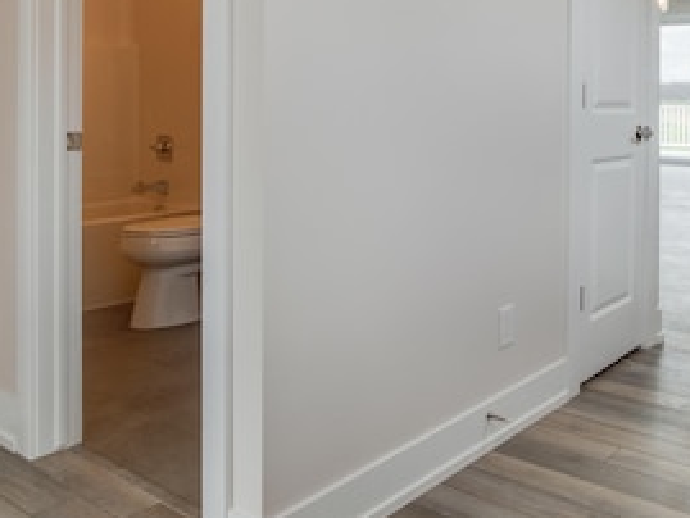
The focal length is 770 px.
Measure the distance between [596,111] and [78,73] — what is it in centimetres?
170

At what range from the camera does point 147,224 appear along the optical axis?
3828 mm

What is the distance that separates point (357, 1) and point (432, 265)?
72 cm

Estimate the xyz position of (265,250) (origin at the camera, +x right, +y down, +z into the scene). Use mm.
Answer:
(-154, -26, 1654)

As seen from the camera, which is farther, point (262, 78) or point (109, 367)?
point (109, 367)

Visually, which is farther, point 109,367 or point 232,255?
point 109,367

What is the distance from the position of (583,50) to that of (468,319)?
1054mm

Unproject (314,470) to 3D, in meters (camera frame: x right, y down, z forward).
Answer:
(-0.05, 0.46, 1.83)

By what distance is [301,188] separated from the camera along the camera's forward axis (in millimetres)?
1703

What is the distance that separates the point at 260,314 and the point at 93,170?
3286 mm

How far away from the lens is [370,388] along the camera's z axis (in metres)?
1.94

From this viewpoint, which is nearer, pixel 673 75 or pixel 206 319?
pixel 206 319

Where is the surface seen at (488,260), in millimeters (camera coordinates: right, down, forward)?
(428, 1, 2235)

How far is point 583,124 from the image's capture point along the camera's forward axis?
2.56 metres

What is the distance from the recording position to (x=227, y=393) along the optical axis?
177 centimetres

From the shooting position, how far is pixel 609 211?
2.78 metres

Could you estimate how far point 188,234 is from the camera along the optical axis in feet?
12.1

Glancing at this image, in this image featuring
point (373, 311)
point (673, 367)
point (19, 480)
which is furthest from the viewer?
point (673, 367)

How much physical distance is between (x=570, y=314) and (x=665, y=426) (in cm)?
48

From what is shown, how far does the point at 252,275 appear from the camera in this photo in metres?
1.68

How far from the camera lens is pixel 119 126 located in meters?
4.74

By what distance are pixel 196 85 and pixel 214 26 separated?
277cm

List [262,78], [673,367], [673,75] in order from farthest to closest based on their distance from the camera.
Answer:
[673,75] > [673,367] > [262,78]
